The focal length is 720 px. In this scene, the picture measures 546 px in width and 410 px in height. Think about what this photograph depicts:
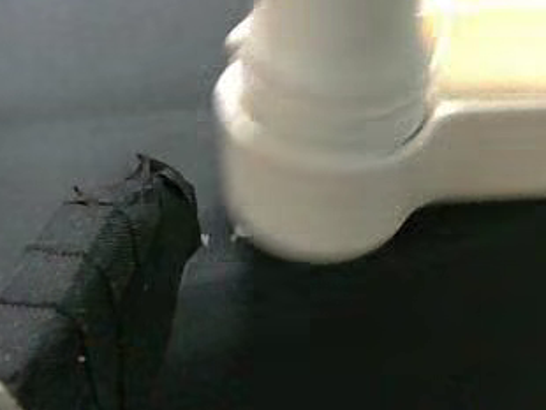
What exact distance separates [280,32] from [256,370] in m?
0.089

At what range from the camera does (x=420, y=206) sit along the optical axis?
19.8 centimetres

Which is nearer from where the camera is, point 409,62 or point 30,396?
point 30,396

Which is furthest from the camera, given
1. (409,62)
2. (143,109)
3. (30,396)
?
(143,109)

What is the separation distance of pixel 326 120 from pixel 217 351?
66 mm

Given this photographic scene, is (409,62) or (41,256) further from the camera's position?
(409,62)

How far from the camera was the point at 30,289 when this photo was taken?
74 millimetres

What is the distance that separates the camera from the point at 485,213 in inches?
7.87

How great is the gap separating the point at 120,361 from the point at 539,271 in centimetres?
16.0

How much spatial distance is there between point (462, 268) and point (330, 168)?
54 mm

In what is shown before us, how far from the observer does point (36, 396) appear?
0.216ft

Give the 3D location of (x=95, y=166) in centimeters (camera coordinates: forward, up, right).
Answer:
(21.6, 1.2, -5.0)

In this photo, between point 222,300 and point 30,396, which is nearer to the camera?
point 30,396

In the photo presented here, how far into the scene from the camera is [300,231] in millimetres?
188

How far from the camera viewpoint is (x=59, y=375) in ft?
0.227

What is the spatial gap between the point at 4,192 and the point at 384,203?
103 mm

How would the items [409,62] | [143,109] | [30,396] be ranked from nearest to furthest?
[30,396], [409,62], [143,109]

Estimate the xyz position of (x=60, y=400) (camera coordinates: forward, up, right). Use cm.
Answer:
(7.0, -1.7, -1.9)

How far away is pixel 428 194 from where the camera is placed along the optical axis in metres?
0.191

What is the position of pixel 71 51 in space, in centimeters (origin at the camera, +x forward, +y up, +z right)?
(25.5, 5.4, -6.9)

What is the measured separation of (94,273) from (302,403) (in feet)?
0.462

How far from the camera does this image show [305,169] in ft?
0.572

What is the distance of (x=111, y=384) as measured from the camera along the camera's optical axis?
0.261ft
